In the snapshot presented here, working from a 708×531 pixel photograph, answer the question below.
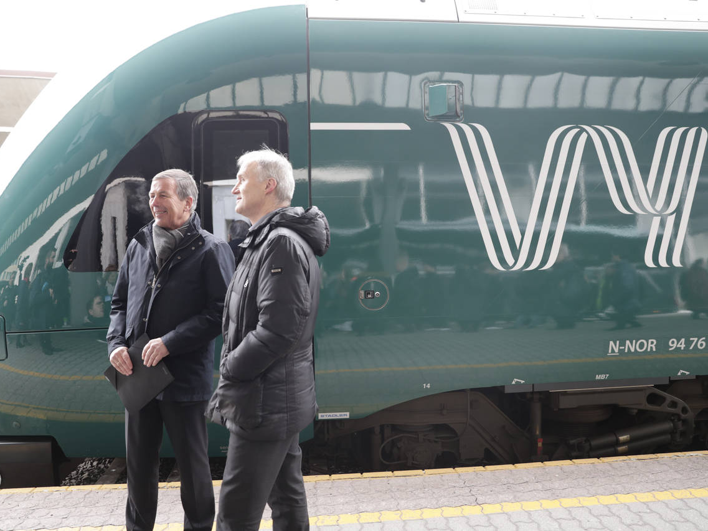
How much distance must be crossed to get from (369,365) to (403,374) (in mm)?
208

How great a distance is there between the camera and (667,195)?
3331 millimetres

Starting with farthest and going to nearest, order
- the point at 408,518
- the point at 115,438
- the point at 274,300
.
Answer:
the point at 115,438, the point at 408,518, the point at 274,300

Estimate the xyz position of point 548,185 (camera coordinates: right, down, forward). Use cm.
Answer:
(115, -47, 322)

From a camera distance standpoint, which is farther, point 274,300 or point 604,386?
point 604,386

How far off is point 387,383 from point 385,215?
976mm

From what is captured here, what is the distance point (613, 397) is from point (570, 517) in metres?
1.14

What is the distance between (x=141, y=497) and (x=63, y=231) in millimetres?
1511

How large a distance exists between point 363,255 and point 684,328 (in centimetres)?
204

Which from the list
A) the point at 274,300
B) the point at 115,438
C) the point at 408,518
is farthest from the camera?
the point at 115,438

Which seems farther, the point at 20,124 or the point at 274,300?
the point at 20,124

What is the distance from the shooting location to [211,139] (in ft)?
10.1

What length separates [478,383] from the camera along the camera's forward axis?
326 cm

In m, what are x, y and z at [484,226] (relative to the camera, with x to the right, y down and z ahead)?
(0.75, -0.23, 3.17)

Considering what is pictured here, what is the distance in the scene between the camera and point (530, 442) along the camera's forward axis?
369 cm

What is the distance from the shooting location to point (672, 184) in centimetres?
334

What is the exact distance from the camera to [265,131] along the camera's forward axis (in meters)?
3.09

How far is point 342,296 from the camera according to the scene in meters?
3.08

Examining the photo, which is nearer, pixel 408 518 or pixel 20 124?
pixel 408 518

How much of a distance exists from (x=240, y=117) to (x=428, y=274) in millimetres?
1380

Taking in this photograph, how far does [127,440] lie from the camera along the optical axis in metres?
2.34

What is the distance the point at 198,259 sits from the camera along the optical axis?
228 cm

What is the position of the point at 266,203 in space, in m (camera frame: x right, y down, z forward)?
(-0.31, -0.23, 1.99)
